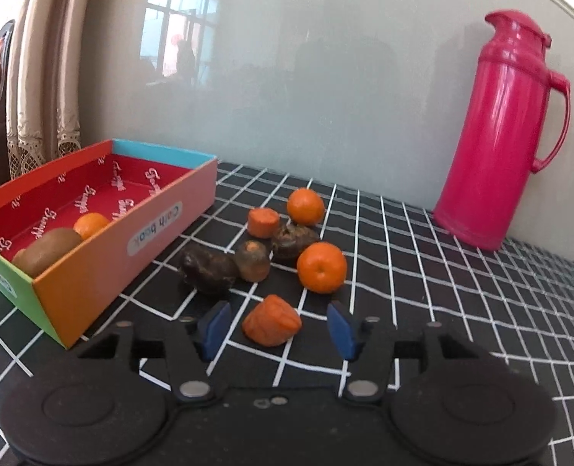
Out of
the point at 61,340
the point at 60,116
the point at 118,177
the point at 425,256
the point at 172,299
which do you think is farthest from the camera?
the point at 60,116

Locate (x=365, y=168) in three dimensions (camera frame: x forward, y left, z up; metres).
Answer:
(0.465, -0.133, 0.110)

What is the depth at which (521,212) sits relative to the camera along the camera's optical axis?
1.374ft

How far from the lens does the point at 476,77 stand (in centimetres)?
30.6

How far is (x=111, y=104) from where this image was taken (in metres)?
0.50

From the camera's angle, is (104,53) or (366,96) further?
(104,53)

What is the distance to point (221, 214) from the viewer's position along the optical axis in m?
0.31

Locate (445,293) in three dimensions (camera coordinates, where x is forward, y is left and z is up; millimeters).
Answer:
(248, -159, -59)

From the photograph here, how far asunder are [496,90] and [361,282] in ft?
1.08

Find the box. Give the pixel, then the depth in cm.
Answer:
[96, 271], 14.6 cm

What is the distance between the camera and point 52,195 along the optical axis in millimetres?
236

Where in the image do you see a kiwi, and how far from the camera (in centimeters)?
(48, 250), 13.5 centimeters

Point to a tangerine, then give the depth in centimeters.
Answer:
[91, 225], 18.4 centimeters

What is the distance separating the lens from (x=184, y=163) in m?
0.31

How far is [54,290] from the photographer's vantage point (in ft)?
0.37

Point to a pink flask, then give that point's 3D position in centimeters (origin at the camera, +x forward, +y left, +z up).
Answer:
[505,148], at (29.4, -30.1, 11.7)

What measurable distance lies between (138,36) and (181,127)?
0.773 feet

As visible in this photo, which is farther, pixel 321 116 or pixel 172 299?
pixel 321 116

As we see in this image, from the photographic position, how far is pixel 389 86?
39.5cm

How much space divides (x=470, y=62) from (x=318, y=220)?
1.268 ft

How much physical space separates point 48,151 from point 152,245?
0.54m
